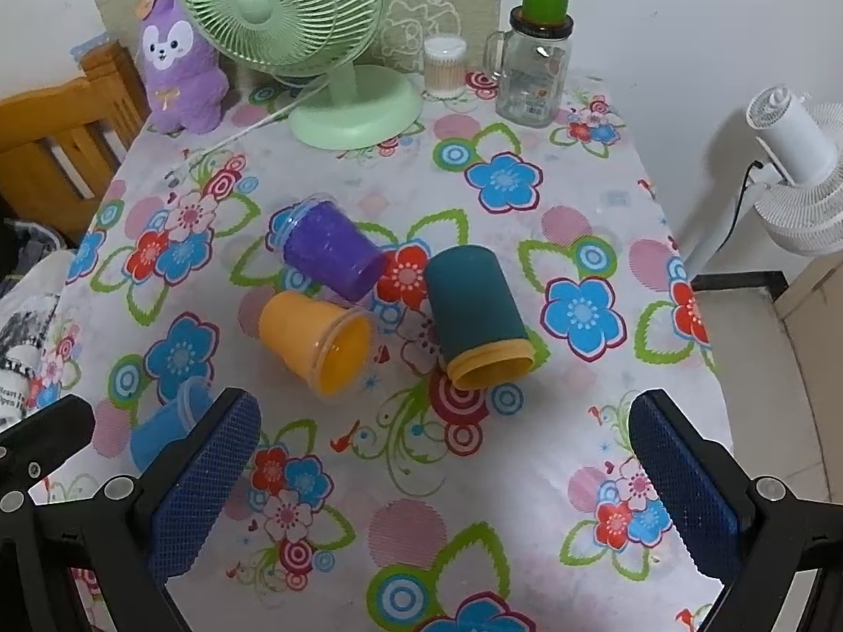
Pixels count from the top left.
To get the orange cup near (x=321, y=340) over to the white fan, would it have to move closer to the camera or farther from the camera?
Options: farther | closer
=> farther
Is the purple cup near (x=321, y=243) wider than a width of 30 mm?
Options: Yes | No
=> Yes
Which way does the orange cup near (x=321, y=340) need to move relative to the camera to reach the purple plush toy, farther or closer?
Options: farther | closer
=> farther
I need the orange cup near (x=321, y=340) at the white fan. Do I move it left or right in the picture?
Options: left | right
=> right
